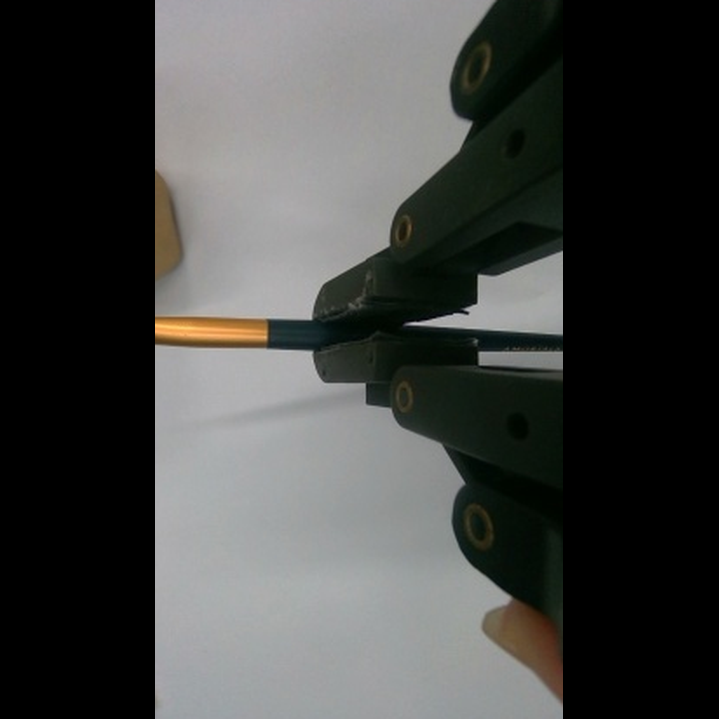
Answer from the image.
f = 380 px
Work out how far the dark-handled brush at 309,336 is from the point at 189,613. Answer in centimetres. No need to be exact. 20
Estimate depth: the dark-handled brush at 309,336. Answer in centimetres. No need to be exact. 9
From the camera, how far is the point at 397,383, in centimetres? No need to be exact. 7
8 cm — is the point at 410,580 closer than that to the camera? nope
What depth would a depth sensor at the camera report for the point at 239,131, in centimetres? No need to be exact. 20
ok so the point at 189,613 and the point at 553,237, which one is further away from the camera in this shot point at 189,613
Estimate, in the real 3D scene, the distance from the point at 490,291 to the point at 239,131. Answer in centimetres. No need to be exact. 15
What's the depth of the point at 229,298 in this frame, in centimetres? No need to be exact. 20
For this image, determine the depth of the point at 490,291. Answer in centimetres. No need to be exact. 17
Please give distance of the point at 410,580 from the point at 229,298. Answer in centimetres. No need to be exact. 17
